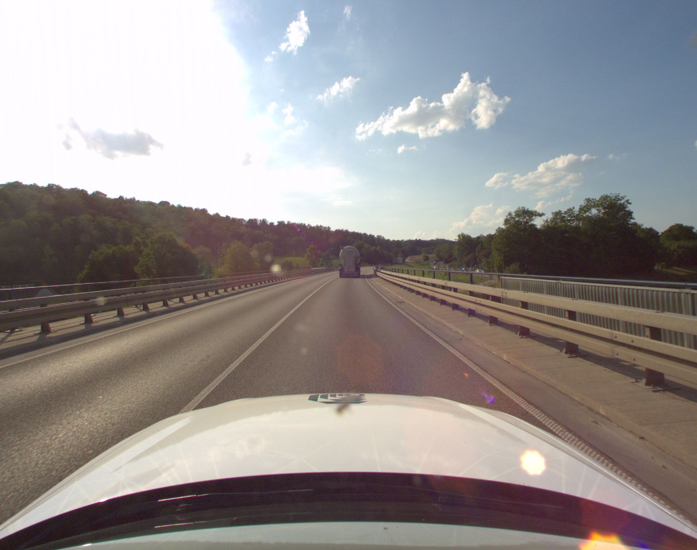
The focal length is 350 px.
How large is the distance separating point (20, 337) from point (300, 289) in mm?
13453

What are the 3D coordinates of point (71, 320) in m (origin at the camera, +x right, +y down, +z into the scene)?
(-7.23, 1.16, 8.71)

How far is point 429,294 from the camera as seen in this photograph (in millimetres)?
13347

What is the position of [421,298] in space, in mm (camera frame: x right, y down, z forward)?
(2576, 832, 12581)

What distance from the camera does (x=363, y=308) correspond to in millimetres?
10861

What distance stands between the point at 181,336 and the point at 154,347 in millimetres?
1041

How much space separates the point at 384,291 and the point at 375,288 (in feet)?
7.27

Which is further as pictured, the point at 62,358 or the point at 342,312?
the point at 342,312

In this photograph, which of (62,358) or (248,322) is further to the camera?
(248,322)

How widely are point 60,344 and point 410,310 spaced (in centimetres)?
822

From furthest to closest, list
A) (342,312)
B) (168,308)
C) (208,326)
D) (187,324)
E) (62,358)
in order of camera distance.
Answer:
(168,308) > (342,312) > (187,324) > (208,326) > (62,358)

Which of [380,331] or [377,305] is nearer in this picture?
[380,331]

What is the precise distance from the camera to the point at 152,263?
159 feet

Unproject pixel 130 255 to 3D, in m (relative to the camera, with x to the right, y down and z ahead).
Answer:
(-43.46, -3.88, 66.60)

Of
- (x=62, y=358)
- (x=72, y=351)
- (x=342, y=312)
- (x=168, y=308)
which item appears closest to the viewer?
(x=62, y=358)

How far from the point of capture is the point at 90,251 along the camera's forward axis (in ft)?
218

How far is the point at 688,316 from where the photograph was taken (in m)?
3.51

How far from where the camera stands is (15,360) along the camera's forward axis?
5080 mm

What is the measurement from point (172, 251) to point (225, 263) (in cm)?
1946

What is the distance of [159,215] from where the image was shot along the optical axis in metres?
68.1

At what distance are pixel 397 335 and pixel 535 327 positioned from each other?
2492mm

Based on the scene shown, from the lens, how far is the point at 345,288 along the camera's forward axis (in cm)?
1994

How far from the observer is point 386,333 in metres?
7.11
